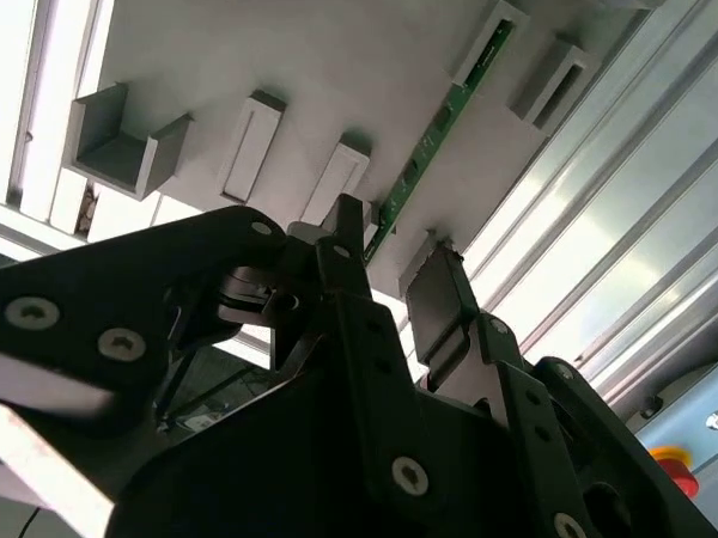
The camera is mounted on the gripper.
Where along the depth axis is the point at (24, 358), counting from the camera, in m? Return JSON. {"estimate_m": 0.061}
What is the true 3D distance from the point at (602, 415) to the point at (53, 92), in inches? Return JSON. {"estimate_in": 11.1}
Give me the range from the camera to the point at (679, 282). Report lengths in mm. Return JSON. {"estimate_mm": 279}
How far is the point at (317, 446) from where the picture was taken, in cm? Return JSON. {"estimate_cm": 7.2}
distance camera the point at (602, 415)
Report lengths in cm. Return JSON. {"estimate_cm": 10.8}
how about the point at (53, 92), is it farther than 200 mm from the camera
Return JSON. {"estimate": true}
